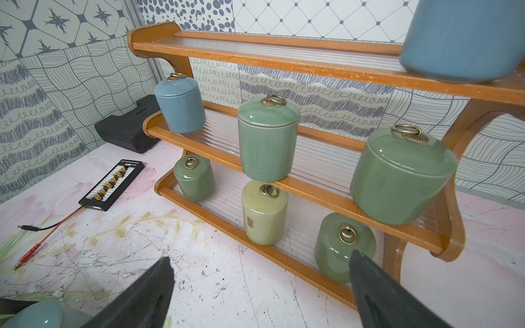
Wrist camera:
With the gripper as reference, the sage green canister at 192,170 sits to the left.
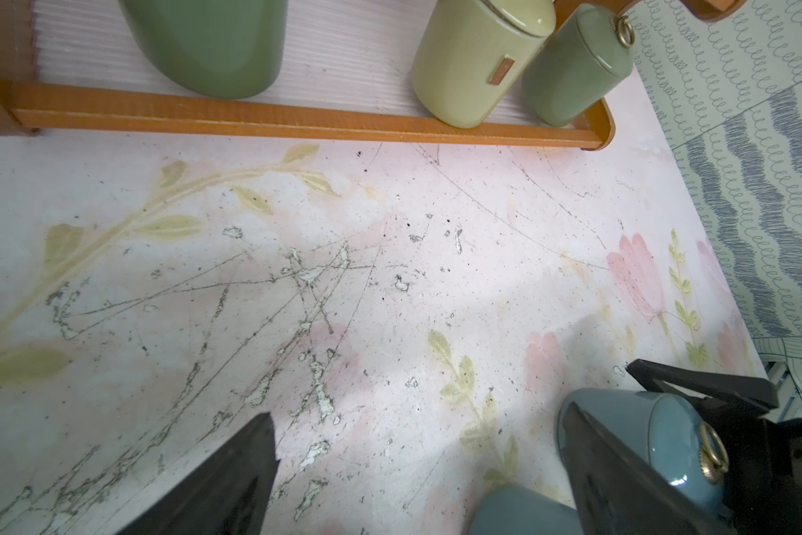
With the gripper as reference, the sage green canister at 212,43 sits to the left.
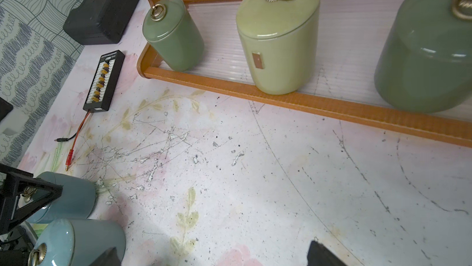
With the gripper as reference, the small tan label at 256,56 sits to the right.
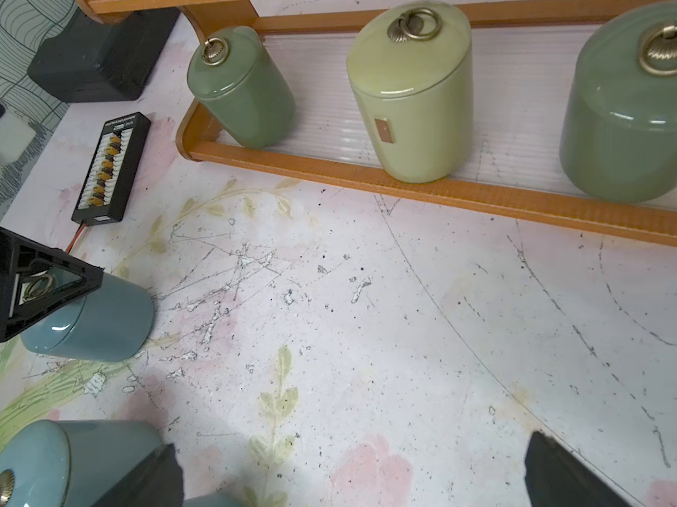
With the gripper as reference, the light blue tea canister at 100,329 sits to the left.
